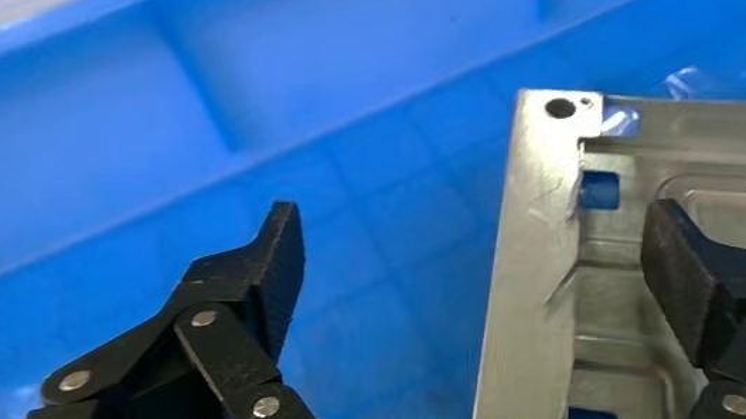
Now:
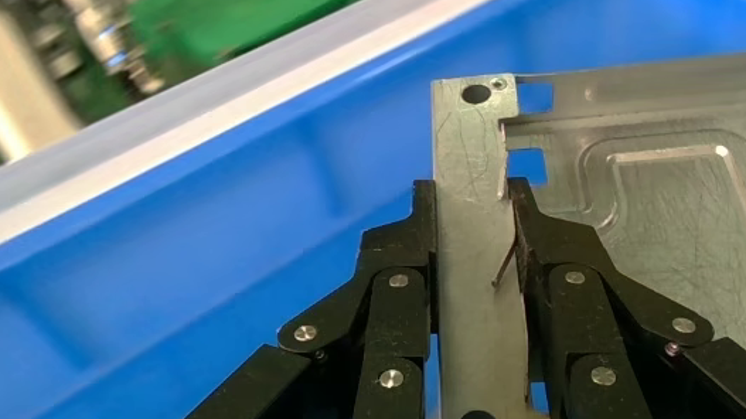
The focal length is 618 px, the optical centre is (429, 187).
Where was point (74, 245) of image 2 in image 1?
out of view
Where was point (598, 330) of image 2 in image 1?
on the gripper
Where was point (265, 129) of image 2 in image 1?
out of view
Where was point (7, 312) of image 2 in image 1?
[159, 55]
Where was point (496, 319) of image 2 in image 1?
moved
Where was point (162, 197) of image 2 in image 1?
out of view
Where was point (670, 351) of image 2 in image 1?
on the gripper
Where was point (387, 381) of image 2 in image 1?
on the gripper
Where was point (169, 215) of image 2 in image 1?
out of view
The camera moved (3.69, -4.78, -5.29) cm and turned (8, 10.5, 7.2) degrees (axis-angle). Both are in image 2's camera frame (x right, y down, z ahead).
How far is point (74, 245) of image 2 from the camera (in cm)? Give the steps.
In image 1: out of view, so can't triangulate
Estimated depth ~ 22.6 cm
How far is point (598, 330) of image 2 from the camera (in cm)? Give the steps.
In image 1: it moves with the camera, so can't triangulate
Estimated depth ~ 10.4 cm
